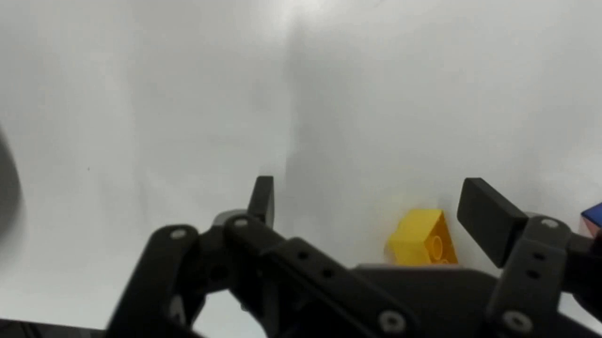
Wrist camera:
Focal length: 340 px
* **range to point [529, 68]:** 18 centimetres
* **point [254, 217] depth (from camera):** 12 centimetres
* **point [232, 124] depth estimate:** 20 centimetres
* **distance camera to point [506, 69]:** 18 centimetres
